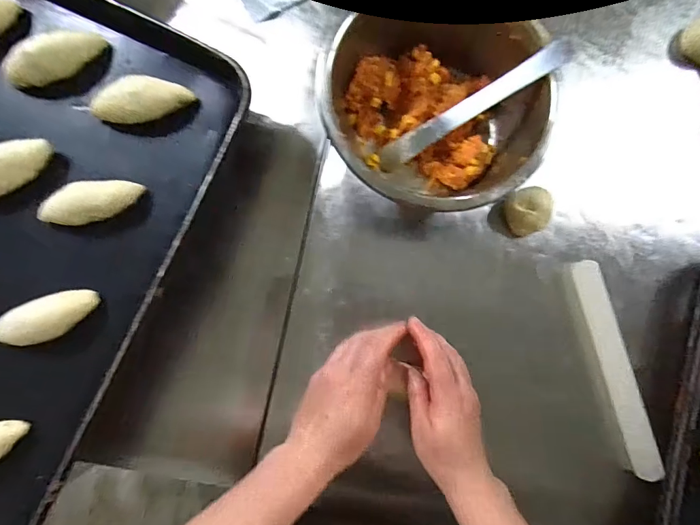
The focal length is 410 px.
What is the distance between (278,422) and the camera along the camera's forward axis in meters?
0.412

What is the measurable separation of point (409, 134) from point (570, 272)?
0.220 meters

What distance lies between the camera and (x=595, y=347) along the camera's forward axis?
1.309 feet

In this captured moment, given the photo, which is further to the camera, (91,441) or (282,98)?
(282,98)

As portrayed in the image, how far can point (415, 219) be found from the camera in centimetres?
41.8

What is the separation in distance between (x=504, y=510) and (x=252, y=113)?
437 millimetres

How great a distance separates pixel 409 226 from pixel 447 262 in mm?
58

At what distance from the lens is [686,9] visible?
0.410m

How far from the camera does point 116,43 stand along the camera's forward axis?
0.406m

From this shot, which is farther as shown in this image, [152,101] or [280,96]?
[280,96]

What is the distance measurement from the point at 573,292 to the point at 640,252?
3.31 inches

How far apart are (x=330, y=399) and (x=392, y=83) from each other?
0.299 meters

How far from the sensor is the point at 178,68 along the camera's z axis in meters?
0.410

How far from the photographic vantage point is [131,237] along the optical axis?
0.397m

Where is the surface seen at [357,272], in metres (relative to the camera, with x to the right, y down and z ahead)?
(0.010, 0.010, 0.424)

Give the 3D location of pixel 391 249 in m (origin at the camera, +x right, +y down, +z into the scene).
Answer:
(0.045, -0.014, 0.423)

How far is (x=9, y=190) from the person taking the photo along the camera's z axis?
39.1 centimetres

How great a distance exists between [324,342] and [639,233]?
0.350 m

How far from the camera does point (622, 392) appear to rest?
0.388 meters

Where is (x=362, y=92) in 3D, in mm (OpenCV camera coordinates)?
(14, -162, 389)

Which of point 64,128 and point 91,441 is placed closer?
point 91,441
